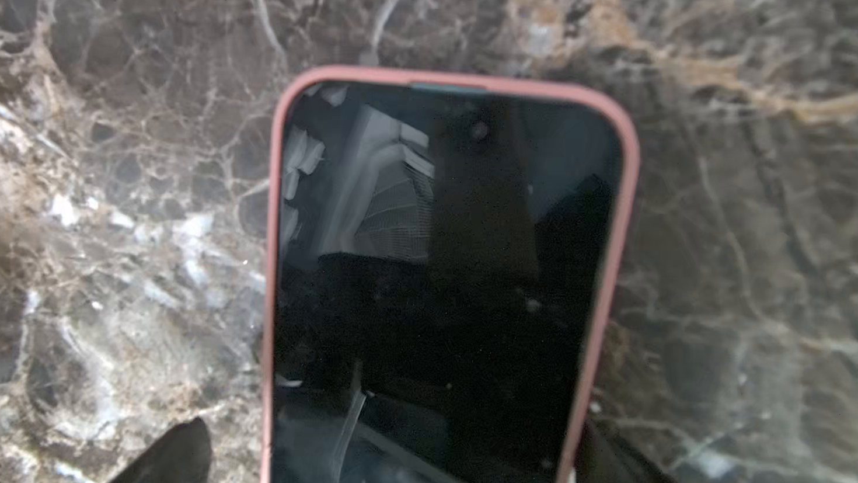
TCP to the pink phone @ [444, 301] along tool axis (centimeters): 1.0
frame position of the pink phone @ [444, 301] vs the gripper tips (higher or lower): higher
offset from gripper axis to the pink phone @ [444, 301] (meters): right by 0.013 and up by 0.031
